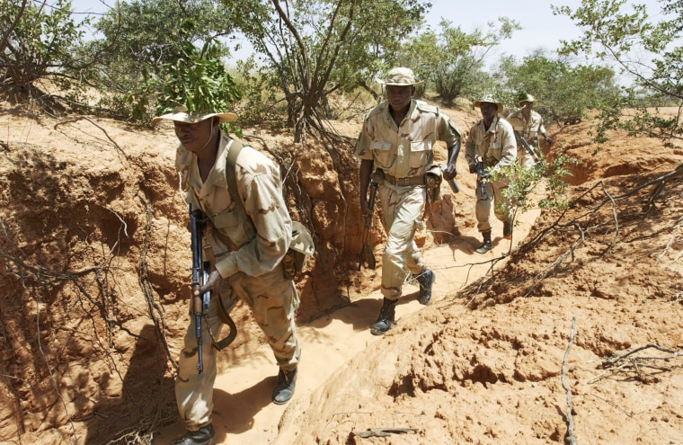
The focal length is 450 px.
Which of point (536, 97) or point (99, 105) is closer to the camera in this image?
point (99, 105)

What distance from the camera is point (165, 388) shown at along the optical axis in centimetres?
356

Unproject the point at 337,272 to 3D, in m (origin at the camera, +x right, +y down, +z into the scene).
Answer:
(-0.05, 0.59, 5.26)

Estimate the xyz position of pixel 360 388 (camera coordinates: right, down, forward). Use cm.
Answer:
(13, 108, 293)

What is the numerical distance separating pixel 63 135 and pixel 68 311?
1401 millimetres

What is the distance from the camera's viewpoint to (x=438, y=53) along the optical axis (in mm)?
9117

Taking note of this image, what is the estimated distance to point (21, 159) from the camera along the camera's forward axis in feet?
10.3

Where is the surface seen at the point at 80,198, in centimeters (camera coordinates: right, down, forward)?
(-192, -18, 332)

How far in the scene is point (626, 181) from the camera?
4082mm

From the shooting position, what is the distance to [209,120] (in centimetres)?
274

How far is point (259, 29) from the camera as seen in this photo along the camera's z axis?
538 centimetres

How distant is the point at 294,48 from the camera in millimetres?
5570

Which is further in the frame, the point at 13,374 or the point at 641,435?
the point at 13,374

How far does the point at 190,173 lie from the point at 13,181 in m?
1.26

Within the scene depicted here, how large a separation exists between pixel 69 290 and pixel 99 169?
921mm

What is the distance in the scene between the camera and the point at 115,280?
3.49 metres

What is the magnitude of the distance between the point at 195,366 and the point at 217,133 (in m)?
1.48

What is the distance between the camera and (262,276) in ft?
10.2

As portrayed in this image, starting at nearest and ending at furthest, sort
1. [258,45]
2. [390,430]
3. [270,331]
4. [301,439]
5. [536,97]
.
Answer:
[390,430] < [301,439] < [270,331] < [258,45] < [536,97]

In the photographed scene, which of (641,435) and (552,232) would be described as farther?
(552,232)

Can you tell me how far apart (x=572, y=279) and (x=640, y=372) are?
1.01 m

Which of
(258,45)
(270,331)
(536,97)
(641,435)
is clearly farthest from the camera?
(536,97)

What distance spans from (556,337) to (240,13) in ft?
15.7
